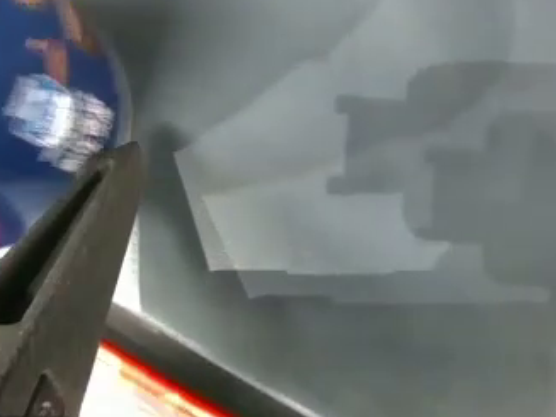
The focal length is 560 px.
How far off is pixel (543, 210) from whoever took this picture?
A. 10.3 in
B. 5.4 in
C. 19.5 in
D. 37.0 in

B

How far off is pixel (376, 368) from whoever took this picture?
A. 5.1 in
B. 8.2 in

A

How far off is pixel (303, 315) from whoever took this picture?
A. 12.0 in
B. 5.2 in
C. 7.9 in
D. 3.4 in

B

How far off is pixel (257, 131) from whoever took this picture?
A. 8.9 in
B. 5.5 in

B

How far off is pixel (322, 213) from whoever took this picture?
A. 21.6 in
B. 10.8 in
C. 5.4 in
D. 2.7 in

C

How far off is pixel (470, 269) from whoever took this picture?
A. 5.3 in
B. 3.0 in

A

